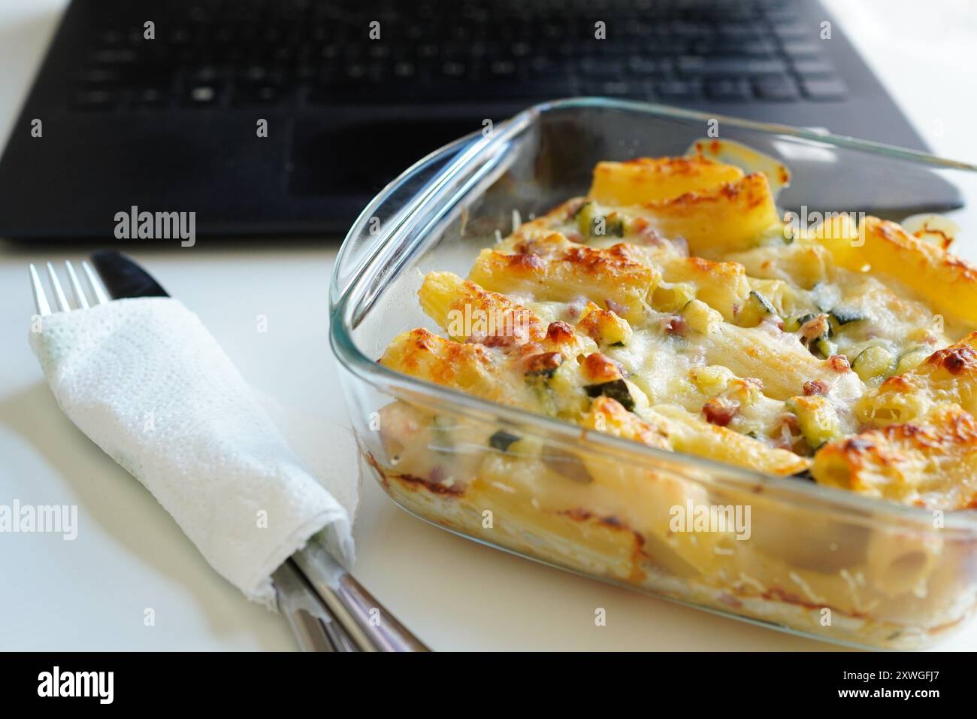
### what depth is the fork tines near <74, 283> at
In cm, please.
About 62.1 centimetres.

